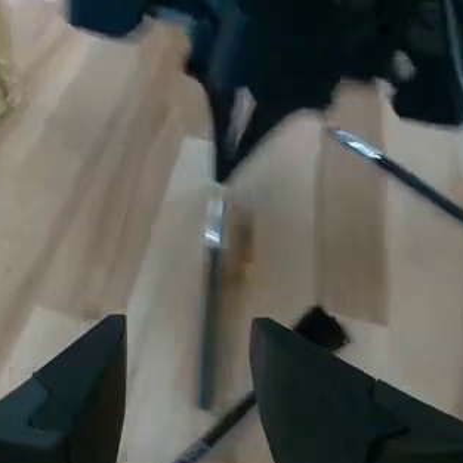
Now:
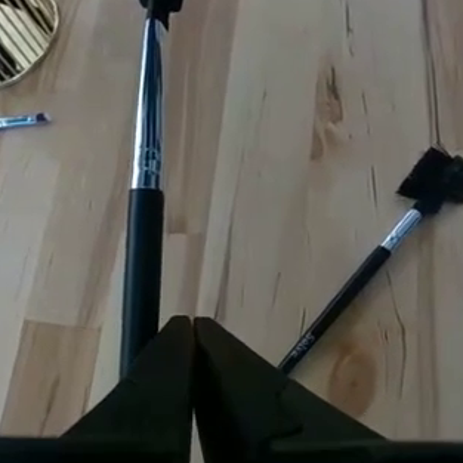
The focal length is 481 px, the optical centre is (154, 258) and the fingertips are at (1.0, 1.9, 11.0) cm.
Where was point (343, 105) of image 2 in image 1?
[255, 252]
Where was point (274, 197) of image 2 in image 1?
[188, 310]
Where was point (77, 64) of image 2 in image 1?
[27, 139]
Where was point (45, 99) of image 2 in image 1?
out of view
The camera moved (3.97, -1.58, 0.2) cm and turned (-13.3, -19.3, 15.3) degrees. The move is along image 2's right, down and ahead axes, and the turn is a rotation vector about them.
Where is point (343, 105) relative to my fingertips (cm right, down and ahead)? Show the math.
Same point in image 1: (255, 252)
Lens distortion: small
Corrected for the turn = (255, 252) rotated by (13.3, 19.3, -15.3) degrees = (429, 72)
Disparity in x = 429 - 343 = 86 px
Pixels from centre = 429 - 154 = 275 px
Depth = (focal length * move right - pixels from centre * move ahead) / disparity = (481 * 3.97 - 275 * 0.2) / 86 = (1909.57 - 55) / 86 = 1854.57 / 86 = 21.6 cm
Right of the camera = (x - centre x) * depth / focal length = (343 - 154) * 21.6 / 481 = 8.5 cm
Down from the camera = (y - centre y) * depth / focal length = (105 - 258) * 21.6 / 481 = -6.9 cm
Offset = (right, down, depth) - fingertips = (8.5, -6.9, 21.6) - (1.0, 1.9, 11.0) = (7.5, -8.8, 10.6) cm
Between the fingers? no
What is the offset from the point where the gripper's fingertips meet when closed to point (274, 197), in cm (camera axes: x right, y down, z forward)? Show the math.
Same point in image 1: (188, 310)
Lens distortion: small
Corrected for the turn = (188, 310) rotated by (13.3, 19.3, -15.3) degrees = (359, 163)
Disparity in x = 359 - 274 = 85 px
Pixels from centre = 359 - 154 = 205 px
Depth = (focal length * move right - pixels from centre * move ahead) / disparity = (481 * 3.97 - 205 * 0.2) / 85 = (1909.57 - 41) / 85 = 1868.57 / 85 = 22.0 cm
Right of the camera = (x - centre x) * depth / focal length = (274 - 154) * 22.0 / 481 = 5.5 cm
Down from the camera = (y - centre y) * depth / focal length = (197 - 258) * 22.0 / 481 = -2.8 cm
Offset = (right, down, depth) - fingertips = (5.5, -2.8, 22.0) - (1.0, 1.9, 11.0) = (4.5, -4.7, 11.0) cm
Between the fingers? no
